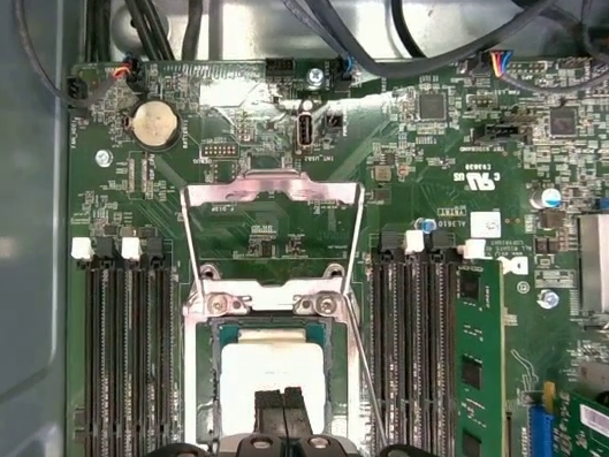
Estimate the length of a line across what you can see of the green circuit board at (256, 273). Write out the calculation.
Physical size ≈ 22.3 cm
Edge pixels: (69, 271), (579, 277)
Size in pixels = sqrt((579 - 69)^2 + (277 - 271)^2) = 510 px
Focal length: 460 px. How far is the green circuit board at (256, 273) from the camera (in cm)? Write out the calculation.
Distance = focal length * physical size / size in pixels = 460 * 22.3 / 510 = 20.1 cm
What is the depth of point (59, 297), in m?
0.196
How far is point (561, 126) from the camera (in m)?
0.200
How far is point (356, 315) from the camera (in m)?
0.197
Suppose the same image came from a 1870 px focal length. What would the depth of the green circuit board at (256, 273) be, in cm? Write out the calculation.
Distance = focal length * physical size / size in pixels = 1870 * 22.3 / 510 = 81.8 cm
